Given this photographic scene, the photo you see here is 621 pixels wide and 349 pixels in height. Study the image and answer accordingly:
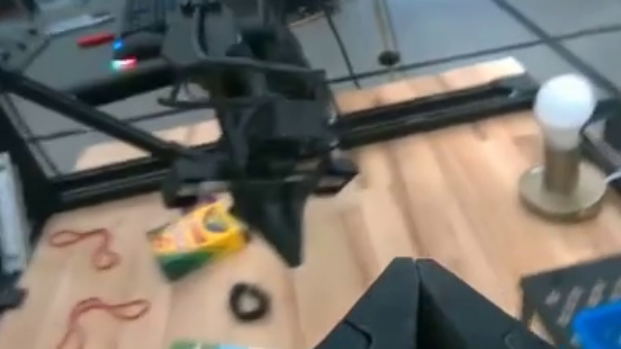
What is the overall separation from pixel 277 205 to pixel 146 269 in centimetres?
25.5

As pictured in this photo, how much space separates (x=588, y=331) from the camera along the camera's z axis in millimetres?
222

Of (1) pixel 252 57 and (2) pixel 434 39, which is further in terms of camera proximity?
(2) pixel 434 39

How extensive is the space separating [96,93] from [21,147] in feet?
1.013

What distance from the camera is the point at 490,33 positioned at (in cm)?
301.3

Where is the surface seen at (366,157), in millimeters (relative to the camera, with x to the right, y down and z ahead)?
(82, -24, 718)

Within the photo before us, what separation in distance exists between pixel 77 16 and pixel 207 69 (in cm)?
109.7

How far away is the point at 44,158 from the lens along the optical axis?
0.780 meters

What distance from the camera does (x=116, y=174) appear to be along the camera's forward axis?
2.584ft

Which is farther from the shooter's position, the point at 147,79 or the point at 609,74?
the point at 609,74

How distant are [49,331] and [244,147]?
0.323m

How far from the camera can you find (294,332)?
498mm

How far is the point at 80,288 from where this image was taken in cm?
62.0

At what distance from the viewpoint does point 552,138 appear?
51.4cm

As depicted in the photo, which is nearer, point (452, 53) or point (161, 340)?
point (161, 340)

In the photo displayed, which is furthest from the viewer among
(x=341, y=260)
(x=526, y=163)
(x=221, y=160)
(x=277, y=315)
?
(x=526, y=163)

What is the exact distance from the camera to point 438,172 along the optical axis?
25.72 inches

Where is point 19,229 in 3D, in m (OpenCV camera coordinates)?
(-0.369, 0.071, 0.695)

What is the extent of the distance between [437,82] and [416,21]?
272.4 cm

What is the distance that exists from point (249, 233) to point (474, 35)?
2794mm

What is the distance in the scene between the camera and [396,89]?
849mm

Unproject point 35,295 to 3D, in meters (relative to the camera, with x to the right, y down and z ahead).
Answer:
(-0.318, 0.141, 0.627)

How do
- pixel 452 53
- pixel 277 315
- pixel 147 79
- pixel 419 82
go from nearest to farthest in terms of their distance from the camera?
1. pixel 277 315
2. pixel 419 82
3. pixel 147 79
4. pixel 452 53
